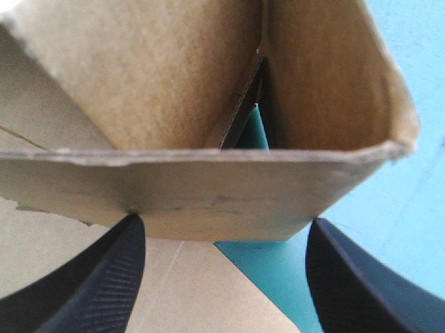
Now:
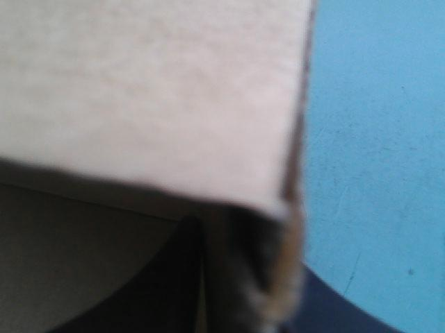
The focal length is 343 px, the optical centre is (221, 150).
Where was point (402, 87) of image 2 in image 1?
out of view
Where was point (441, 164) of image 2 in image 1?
out of view
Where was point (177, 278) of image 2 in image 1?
on the gripper
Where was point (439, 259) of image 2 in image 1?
[422, 157]
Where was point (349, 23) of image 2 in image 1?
out of view
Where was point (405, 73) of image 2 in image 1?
out of view
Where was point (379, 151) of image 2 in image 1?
[404, 46]
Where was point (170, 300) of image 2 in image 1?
on the gripper
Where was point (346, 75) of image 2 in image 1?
out of view
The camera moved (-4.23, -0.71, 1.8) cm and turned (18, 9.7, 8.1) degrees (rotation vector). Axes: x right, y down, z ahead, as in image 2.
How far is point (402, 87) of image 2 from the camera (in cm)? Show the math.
In image 1: out of view, so can't triangulate
Estimated depth: about 32.1 cm
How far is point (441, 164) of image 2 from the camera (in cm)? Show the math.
In image 1: out of view, so can't triangulate
Estimated depth: about 27.1 cm
